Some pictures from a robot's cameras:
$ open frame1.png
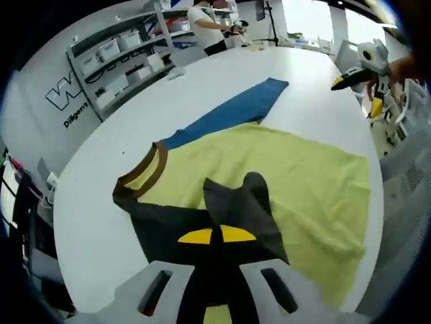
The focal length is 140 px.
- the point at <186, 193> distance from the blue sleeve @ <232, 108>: 9.3 in
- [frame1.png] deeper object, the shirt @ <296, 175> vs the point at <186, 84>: the point at <186, 84>
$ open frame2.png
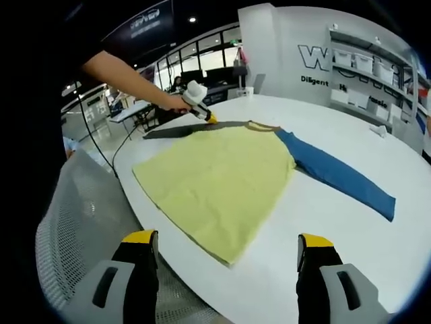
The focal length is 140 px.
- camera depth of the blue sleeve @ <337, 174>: 9.8 in
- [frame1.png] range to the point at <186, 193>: 8.2 in
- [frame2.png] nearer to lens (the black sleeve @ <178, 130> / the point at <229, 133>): the point at <229, 133>
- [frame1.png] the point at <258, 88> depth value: 15.5 in
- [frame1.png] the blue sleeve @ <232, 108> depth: 13.3 in
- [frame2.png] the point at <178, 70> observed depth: 170.7 in
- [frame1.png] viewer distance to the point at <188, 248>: 2.8 in
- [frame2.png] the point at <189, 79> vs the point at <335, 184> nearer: the point at <335, 184>
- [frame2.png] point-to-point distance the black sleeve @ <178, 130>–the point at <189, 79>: 105.9 in
